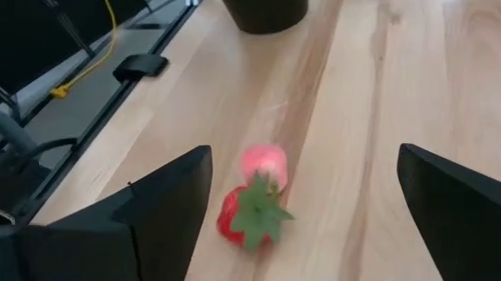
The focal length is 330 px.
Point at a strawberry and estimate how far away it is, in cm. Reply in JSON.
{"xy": [253, 215], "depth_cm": 16.9}
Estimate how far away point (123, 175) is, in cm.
24.1
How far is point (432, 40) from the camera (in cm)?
26.5
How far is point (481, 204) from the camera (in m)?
0.068
